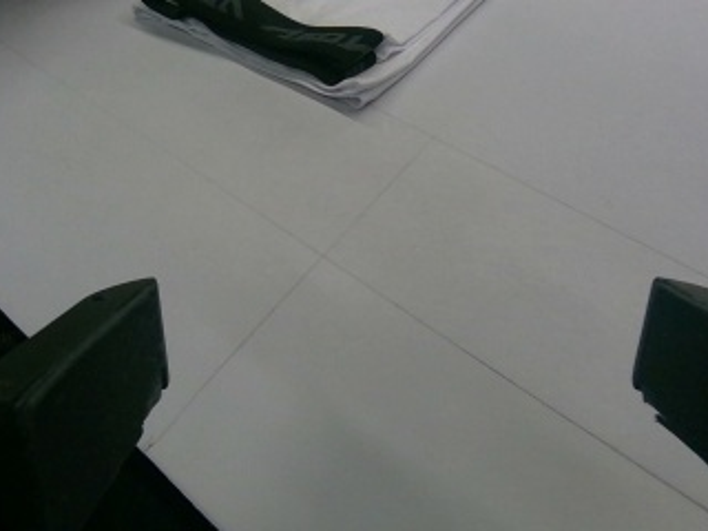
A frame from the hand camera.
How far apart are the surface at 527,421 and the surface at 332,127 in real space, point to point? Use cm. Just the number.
17.5

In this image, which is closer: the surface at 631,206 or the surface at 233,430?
surface at 233,430

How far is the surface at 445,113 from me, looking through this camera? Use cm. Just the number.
26.4

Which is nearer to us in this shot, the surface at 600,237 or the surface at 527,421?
surface at 527,421

